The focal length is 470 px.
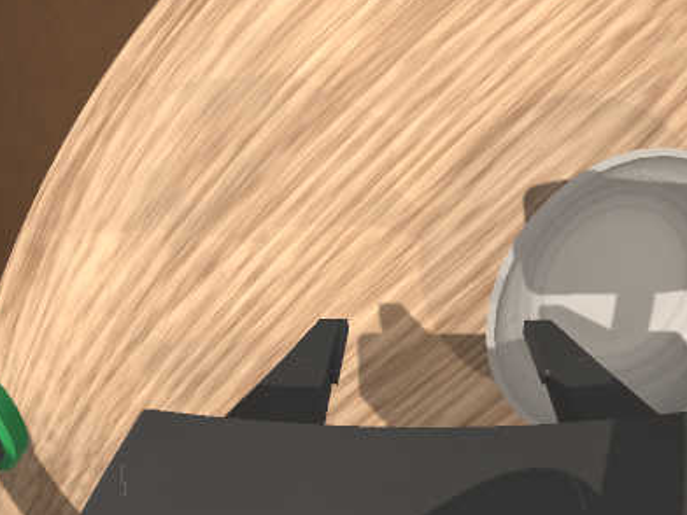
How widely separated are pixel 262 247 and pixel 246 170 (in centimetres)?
3.2

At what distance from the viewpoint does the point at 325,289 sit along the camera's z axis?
0.637 ft

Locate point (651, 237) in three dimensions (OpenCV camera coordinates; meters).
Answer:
(0.127, -0.009, 0.165)

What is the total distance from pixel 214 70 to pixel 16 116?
4.535 ft

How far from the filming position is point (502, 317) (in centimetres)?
16.6

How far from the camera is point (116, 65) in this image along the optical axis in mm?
170

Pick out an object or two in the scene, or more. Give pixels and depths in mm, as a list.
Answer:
- bowl (637, 279): 172 mm

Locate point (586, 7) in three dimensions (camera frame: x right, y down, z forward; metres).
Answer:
(0.088, -0.096, 0.141)

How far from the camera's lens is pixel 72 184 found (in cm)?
19.1

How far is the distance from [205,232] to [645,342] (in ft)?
0.67

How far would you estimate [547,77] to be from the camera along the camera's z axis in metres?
0.15

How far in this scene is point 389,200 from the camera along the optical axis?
6.99 inches

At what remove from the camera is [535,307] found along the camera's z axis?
17.9cm

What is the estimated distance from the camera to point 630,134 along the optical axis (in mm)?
155
